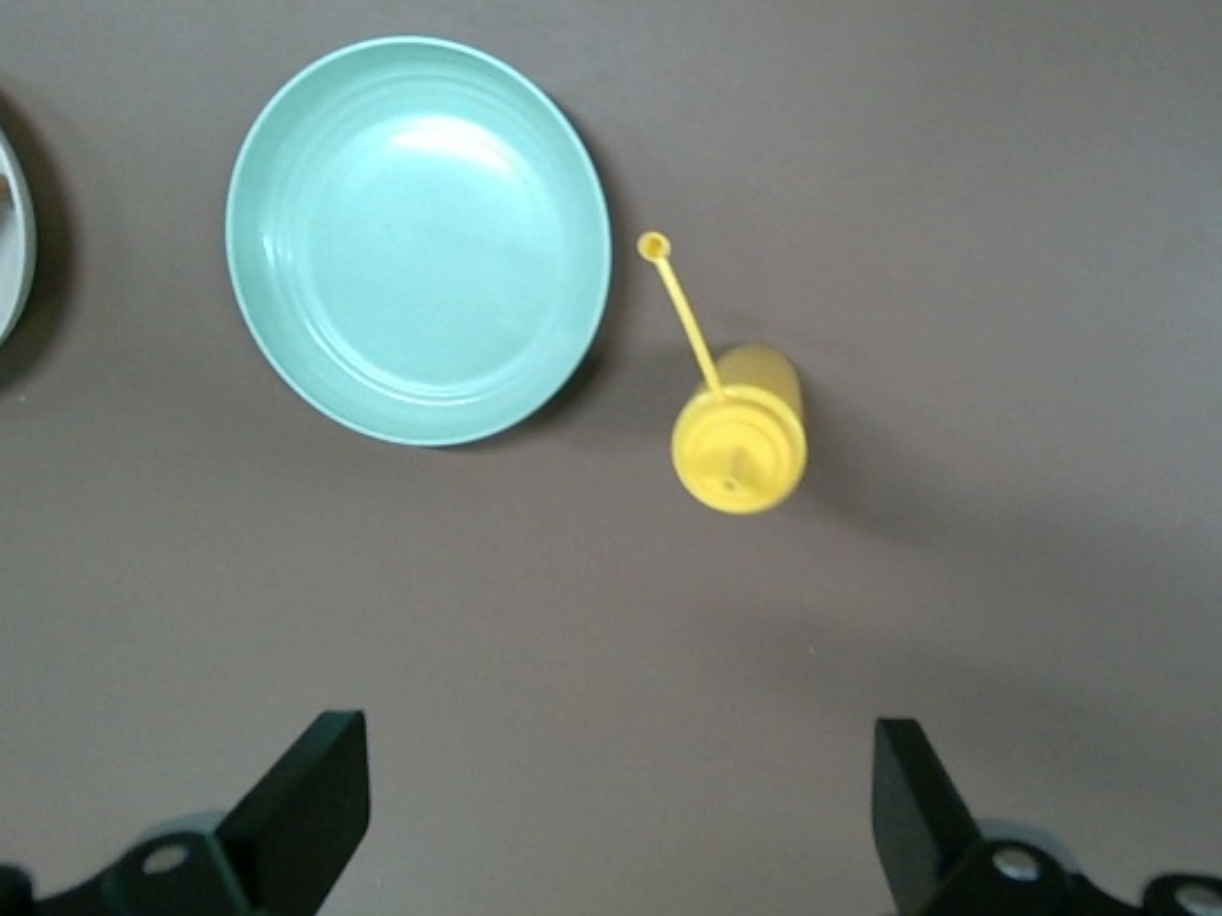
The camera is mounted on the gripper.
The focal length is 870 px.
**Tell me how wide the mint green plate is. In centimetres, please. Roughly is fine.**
approx. 20 centimeters

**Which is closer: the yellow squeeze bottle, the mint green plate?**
the yellow squeeze bottle

